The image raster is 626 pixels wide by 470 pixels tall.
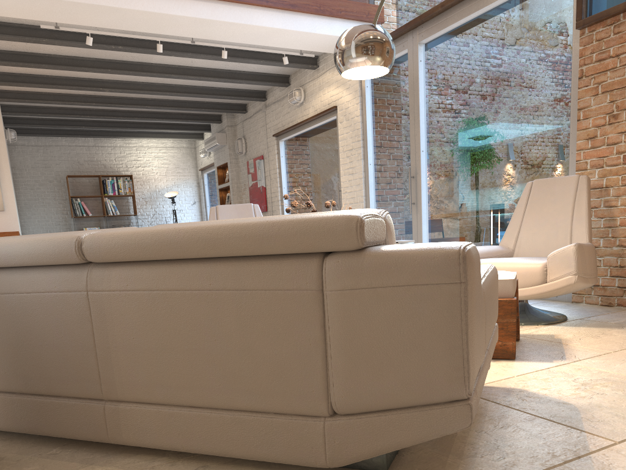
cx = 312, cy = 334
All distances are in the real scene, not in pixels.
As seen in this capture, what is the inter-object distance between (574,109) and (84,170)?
10379 mm

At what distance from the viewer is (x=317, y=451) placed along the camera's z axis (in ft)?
4.84

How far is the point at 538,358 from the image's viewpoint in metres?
2.69

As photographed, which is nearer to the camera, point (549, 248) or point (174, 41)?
point (549, 248)

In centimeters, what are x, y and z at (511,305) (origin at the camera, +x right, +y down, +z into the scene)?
(98, -14, 264)

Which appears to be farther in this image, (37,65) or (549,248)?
(37,65)

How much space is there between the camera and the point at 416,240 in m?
6.02

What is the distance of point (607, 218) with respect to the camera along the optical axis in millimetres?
3984

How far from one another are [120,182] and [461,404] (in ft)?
38.8

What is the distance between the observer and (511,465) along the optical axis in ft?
5.04

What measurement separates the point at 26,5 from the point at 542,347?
5256 mm

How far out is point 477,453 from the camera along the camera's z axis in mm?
1628

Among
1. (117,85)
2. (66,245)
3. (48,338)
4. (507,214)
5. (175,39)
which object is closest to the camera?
(66,245)

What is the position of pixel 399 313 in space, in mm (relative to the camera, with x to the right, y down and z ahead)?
(211, -51, 1300)

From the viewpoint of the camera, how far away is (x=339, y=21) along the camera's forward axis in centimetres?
603

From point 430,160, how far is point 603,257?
2.31 metres

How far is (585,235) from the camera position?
146 inches

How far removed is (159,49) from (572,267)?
4.99 m

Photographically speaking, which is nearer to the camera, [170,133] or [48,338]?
[48,338]

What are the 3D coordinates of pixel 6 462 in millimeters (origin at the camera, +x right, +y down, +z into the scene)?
(-1027, 430, 1785)

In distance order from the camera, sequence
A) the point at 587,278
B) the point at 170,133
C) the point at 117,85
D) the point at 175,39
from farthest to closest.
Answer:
the point at 170,133
the point at 117,85
the point at 175,39
the point at 587,278

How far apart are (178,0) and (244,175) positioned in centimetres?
498

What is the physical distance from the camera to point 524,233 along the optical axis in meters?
4.04
